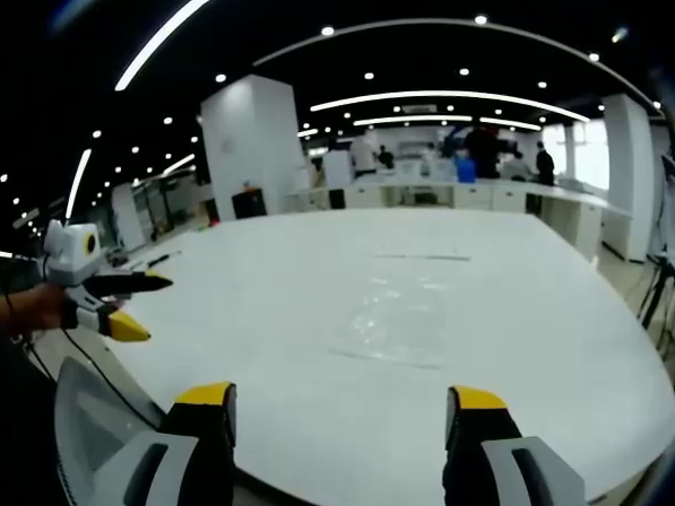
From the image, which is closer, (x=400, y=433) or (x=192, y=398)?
(x=192, y=398)

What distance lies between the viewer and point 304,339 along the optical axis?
0.368m

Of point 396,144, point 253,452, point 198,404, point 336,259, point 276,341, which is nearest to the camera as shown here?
point 198,404

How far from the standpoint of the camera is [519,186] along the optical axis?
207.8cm

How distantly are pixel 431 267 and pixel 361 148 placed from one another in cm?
379.1

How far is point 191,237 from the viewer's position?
1328 mm

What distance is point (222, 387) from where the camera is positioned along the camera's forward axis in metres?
0.086

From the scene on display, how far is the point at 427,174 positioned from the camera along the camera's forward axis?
2.422 meters

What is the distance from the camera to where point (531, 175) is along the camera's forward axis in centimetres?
289.6

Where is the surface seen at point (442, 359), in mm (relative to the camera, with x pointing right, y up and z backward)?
(146, -145, -284)

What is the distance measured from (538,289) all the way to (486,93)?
535.0 cm

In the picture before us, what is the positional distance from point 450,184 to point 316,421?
8.059 feet

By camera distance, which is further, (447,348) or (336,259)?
(336,259)

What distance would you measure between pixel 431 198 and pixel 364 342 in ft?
14.089

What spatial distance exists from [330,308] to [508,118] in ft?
22.985

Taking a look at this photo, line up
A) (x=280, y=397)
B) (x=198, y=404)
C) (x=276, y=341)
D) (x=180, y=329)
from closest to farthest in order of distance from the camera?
(x=198, y=404), (x=280, y=397), (x=276, y=341), (x=180, y=329)

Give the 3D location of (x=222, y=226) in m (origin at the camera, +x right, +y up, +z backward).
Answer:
(-0.763, 0.187, -1.453)

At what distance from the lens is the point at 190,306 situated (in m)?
0.506

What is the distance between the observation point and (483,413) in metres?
0.061

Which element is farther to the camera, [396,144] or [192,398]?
[396,144]

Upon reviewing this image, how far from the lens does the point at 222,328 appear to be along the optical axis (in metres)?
0.416

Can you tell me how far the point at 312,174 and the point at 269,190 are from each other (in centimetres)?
53.7

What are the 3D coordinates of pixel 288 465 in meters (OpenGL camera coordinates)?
(-0.051, -0.216, -0.168)
